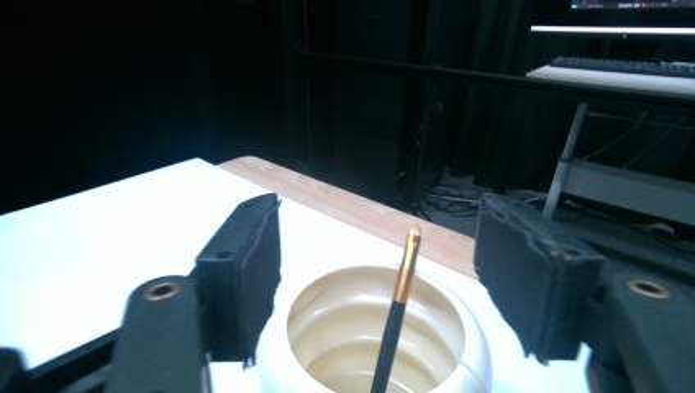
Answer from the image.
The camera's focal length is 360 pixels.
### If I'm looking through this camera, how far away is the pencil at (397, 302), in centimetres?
It's about 18.0 centimetres away.

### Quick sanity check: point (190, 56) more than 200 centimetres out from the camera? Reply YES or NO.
NO

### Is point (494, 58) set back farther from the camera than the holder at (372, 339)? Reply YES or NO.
YES

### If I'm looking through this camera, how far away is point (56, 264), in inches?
13.4 inches.

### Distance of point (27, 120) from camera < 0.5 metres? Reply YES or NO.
NO

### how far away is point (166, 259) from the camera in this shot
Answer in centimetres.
Close to 35.3 centimetres.

